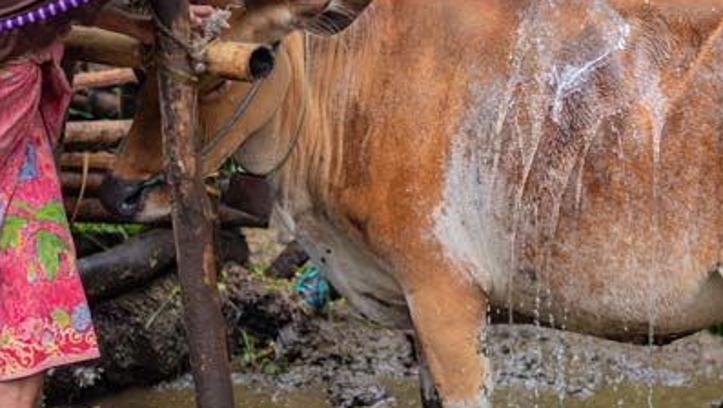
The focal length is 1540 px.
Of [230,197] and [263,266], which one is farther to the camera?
[263,266]

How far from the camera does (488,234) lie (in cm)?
437

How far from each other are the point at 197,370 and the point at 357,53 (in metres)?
1.14

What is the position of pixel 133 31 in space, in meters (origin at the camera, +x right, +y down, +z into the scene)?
(-0.56, -0.43, 3.85)

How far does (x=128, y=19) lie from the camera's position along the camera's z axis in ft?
12.5

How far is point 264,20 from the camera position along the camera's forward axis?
14.0 feet

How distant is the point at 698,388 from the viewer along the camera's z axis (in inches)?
232

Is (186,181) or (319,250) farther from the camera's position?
(319,250)

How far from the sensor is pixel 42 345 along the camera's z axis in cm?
374

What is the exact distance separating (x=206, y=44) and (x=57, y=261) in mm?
632

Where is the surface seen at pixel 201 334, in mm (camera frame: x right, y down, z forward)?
(-397, 322, 3892)

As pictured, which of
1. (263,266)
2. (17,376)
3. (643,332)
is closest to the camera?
(17,376)

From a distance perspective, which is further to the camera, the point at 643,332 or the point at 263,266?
the point at 263,266

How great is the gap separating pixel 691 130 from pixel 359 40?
3.42ft

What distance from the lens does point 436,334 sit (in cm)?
441

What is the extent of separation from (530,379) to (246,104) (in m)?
2.05

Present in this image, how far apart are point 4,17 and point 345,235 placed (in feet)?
4.86

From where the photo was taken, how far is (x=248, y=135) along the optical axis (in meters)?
4.49

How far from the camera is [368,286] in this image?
4725 millimetres

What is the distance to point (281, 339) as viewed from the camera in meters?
6.08

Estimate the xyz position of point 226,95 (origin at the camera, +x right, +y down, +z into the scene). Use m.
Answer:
(-0.38, -0.31, 4.38)

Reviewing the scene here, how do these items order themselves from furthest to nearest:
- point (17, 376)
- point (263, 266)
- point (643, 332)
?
1. point (263, 266)
2. point (643, 332)
3. point (17, 376)

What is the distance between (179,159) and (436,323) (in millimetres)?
985
